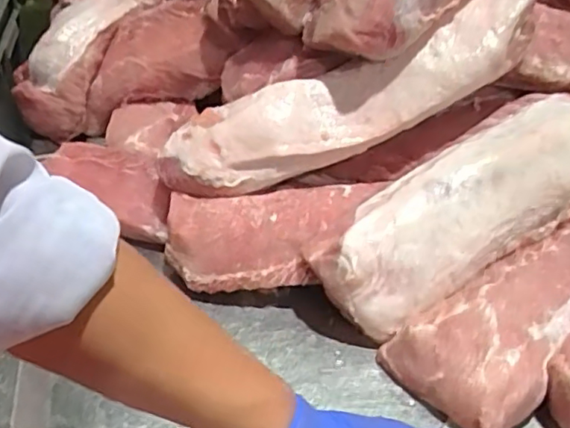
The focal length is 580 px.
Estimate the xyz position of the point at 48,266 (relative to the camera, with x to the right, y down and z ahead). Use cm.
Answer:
(-11.9, 2.6, 28.8)

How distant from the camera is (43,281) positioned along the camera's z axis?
11.25 inches

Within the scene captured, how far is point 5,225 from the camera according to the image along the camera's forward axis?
284 mm

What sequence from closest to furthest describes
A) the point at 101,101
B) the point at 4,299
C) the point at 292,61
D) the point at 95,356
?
the point at 4,299 → the point at 95,356 → the point at 292,61 → the point at 101,101

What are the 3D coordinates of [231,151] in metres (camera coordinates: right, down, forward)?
(-0.060, -0.070, 0.657)

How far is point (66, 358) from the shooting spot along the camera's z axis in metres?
0.323

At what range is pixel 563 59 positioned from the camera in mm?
716

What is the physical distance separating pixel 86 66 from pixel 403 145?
1.564 ft

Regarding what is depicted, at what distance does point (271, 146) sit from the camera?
64.9 cm

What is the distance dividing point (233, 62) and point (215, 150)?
0.184 metres

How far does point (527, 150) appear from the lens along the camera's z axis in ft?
2.073

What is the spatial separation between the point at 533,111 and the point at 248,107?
326 millimetres

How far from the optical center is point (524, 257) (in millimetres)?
631

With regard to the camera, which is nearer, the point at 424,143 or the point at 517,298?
the point at 517,298

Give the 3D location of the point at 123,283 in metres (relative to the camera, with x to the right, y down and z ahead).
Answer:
(-0.089, 0.038, 0.315)

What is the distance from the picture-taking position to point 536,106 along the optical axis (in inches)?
27.84

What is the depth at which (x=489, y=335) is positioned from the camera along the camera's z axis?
54.4cm

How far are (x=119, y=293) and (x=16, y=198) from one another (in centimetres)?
7.3

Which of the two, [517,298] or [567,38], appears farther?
[567,38]

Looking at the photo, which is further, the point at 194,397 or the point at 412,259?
the point at 412,259

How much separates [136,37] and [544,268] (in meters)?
0.657

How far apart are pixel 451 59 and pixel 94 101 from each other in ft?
1.719

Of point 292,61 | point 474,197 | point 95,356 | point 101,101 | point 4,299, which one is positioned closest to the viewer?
point 4,299
